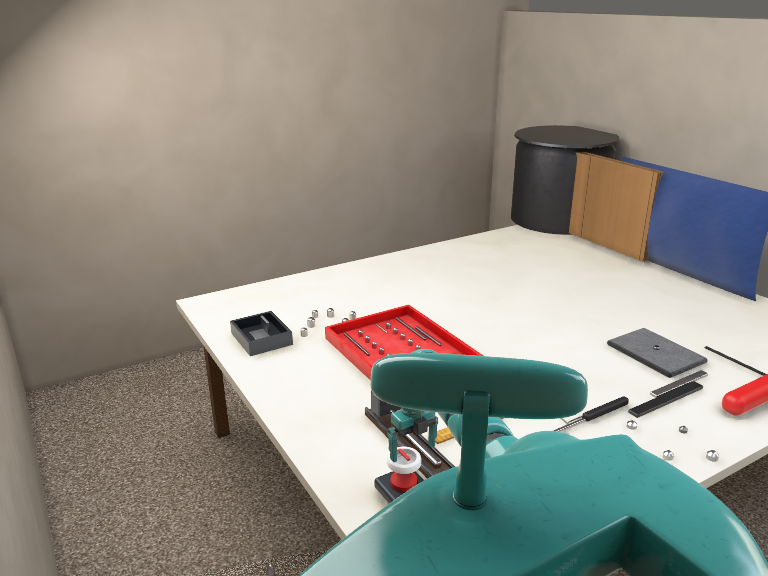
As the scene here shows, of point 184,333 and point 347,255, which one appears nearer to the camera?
point 184,333

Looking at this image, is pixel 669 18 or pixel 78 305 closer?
pixel 669 18

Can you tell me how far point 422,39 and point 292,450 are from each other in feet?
9.941

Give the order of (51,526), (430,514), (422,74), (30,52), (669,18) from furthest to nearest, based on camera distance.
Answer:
(422,74) → (669,18) → (30,52) → (51,526) → (430,514)

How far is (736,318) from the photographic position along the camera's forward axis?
280.8cm

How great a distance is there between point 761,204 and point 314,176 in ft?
8.027

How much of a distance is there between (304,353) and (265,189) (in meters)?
1.709

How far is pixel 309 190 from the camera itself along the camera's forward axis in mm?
4140

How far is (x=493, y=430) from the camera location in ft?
4.280

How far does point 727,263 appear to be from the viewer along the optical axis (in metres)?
2.984

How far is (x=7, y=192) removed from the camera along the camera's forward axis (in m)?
3.286

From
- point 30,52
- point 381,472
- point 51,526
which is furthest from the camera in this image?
point 30,52

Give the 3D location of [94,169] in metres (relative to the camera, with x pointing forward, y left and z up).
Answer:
(3.455, 1.512, 0.619)

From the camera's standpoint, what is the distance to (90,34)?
127.18 inches

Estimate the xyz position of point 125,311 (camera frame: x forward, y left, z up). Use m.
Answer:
(3.807, 1.488, -0.135)

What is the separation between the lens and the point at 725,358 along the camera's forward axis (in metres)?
2.506

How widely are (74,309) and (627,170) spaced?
3.038m

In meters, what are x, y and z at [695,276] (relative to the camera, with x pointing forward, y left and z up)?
(3.173, -1.494, 0.055)

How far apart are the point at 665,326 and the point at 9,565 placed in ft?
8.004

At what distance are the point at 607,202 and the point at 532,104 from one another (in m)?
1.171

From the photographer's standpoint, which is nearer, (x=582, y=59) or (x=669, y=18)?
(x=669, y=18)

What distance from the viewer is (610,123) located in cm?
384.3

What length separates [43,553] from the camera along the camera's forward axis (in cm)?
203.0
